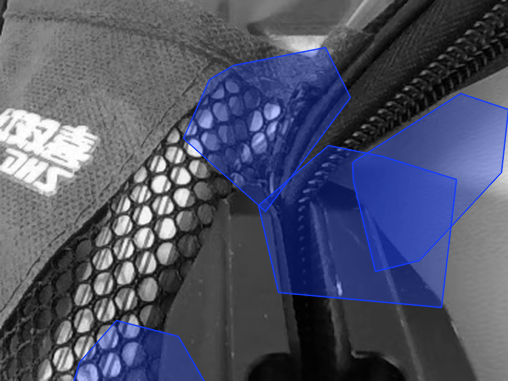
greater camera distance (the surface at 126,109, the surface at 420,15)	surface at 126,109
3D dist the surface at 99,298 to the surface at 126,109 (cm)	3.6
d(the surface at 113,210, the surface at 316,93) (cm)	4.1
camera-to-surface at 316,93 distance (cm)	9.0
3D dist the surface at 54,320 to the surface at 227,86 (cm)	5.1
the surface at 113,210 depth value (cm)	9.8
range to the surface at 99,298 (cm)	9.4
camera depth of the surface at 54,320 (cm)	9.7
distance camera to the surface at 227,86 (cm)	10.3
